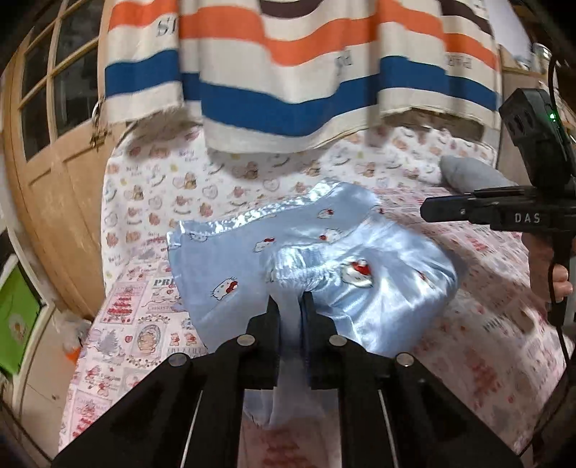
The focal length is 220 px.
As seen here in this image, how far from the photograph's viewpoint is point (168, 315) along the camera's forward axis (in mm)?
200

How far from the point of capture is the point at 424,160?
0.456 m

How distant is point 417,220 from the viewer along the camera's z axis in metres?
0.333

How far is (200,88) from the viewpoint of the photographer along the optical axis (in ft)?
0.925

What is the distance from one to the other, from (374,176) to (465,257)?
287 millimetres

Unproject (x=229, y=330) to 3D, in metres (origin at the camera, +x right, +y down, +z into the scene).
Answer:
(-0.047, 0.074, 0.167)

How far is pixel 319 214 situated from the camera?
0.339 meters

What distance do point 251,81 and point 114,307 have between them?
0.353 metres

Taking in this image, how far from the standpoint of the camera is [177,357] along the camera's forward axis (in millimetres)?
66

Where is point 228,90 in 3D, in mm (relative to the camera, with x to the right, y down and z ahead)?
(-86, -222, 264)

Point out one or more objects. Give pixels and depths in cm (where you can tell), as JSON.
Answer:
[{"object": "patterned bed sheet", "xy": [144, 202], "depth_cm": 41.1}, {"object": "wooden door", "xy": [54, 173]}, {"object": "grey pillow", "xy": [468, 173], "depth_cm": 37.4}]

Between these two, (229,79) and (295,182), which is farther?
(295,182)

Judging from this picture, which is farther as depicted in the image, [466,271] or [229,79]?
[229,79]

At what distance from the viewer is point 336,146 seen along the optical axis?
41.5 centimetres

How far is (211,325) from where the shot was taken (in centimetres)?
17.6

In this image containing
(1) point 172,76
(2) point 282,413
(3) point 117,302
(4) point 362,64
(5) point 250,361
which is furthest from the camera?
(4) point 362,64

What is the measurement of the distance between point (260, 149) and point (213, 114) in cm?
9.9

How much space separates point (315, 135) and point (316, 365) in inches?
14.32
